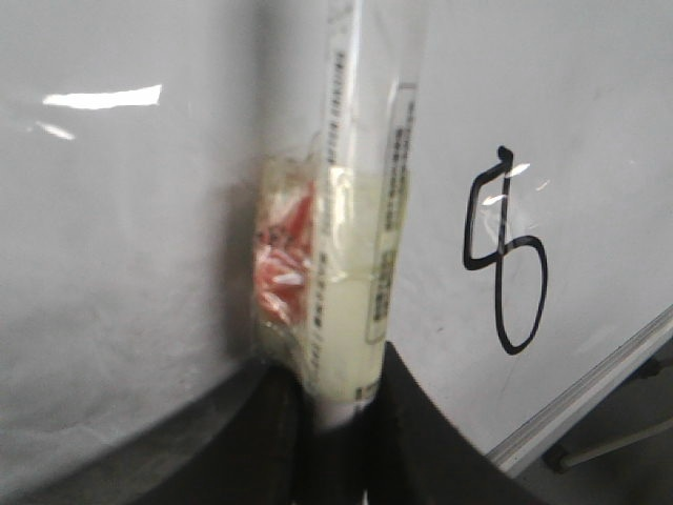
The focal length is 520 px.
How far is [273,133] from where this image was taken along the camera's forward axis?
105mm

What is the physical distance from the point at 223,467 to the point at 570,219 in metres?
0.164

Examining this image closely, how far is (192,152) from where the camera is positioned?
96 mm

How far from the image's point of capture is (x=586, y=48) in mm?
165

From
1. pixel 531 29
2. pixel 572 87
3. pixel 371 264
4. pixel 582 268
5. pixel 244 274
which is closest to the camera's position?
pixel 371 264

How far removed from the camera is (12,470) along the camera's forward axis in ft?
0.306

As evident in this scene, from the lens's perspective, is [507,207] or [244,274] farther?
[507,207]

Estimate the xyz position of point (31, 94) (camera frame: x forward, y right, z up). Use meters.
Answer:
(0.078, -0.046, 0.020)

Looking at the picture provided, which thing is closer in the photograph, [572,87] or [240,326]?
[240,326]

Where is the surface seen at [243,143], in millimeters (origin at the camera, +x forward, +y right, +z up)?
(102, -18, 17)

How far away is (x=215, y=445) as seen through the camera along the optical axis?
0.074m

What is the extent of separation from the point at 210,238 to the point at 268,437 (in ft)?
0.139

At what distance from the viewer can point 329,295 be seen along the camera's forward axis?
90mm

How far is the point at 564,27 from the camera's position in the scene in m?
0.154

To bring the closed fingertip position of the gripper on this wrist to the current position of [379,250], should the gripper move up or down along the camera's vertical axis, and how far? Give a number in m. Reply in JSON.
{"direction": "up", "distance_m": 0.030}

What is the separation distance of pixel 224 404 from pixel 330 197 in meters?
0.061

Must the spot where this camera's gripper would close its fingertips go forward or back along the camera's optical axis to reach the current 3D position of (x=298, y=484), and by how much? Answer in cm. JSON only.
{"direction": "back", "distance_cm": 1.9}

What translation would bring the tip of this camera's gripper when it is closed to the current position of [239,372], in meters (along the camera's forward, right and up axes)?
(0.002, -0.022, 0.001)

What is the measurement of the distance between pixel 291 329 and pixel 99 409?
0.040m

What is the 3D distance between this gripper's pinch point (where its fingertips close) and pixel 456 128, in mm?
72

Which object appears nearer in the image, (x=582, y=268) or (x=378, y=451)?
(x=378, y=451)

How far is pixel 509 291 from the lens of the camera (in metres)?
0.182

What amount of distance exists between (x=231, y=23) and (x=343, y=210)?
4.0 centimetres

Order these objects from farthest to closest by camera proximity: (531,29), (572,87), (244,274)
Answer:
(572,87)
(531,29)
(244,274)

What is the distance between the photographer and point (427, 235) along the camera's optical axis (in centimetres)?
14.5

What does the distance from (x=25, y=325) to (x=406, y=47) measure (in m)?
0.094

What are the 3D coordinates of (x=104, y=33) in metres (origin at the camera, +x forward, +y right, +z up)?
(0.081, -0.036, 0.031)
